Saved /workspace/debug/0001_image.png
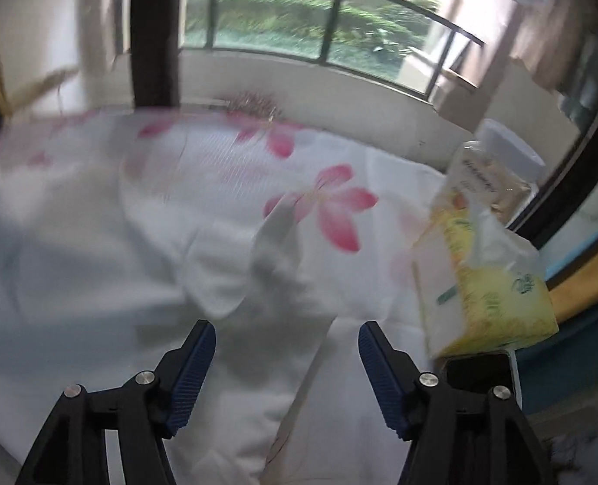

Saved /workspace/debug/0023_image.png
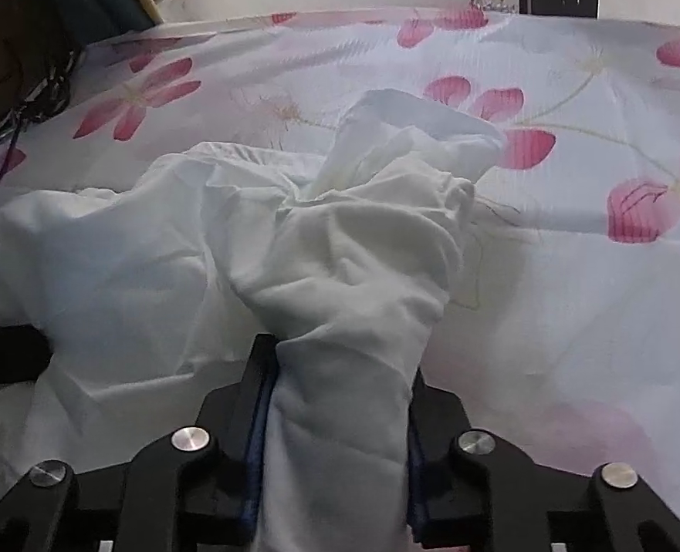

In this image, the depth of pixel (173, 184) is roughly 5.8 in.
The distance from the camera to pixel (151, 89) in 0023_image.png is 13.1 in.
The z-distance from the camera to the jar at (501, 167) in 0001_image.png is 6.2 in.
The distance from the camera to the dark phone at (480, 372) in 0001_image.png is 5.4 in.
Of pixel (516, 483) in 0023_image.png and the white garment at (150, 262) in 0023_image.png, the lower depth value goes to pixel (516, 483) in 0023_image.png.
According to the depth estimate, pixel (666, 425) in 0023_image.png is 4.8 in from the camera.
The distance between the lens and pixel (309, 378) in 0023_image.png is 4.0 in.
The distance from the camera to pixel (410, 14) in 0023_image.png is 13.5 in.
